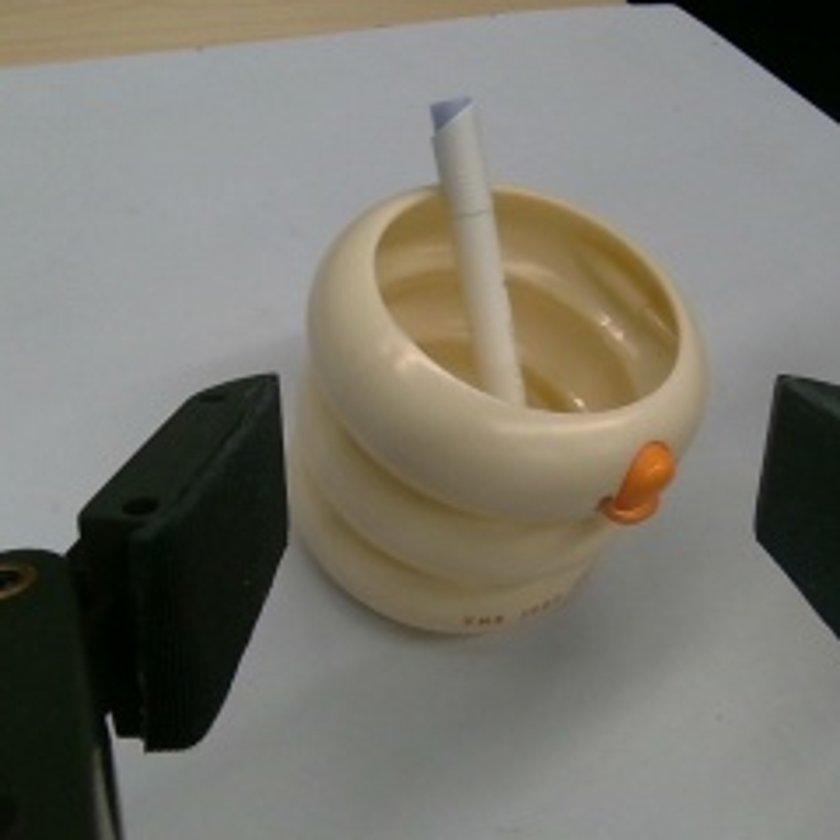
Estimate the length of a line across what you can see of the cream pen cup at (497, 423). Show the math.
True size ~ 12.4 cm
Opposite edges: (472, 631), (526, 194)
Size in pixels = sqrt((526 - 472)**2 + (631 - 194)**2) = 440 px
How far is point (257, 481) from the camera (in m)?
0.095
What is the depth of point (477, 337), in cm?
20.7
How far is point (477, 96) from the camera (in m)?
0.431
